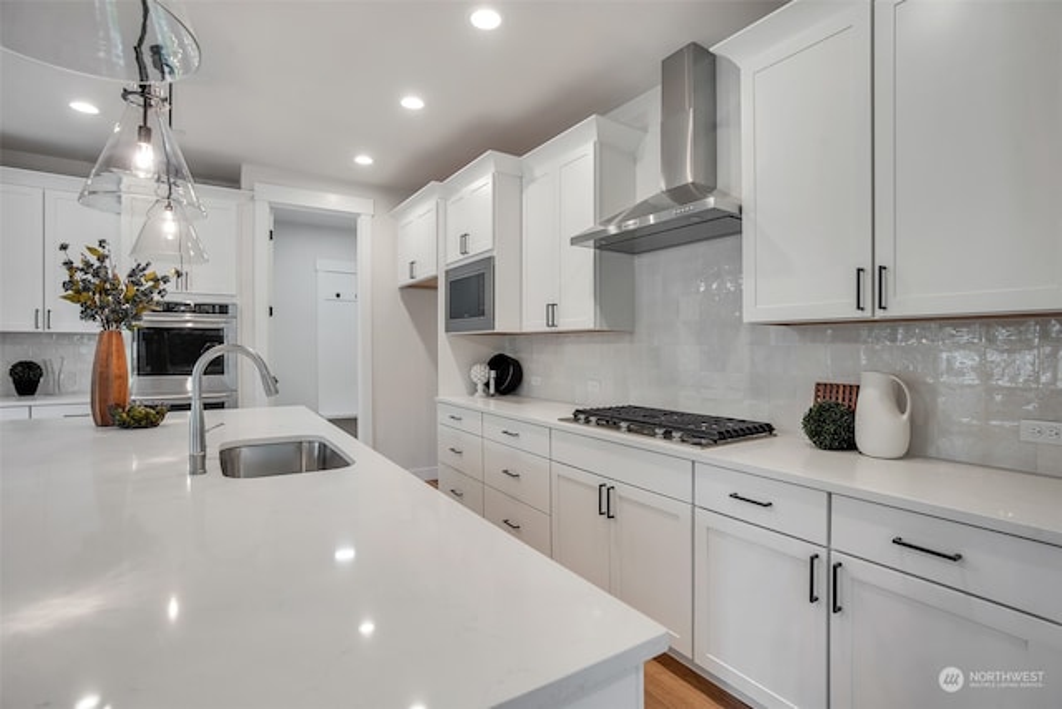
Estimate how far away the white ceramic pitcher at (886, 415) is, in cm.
167.4
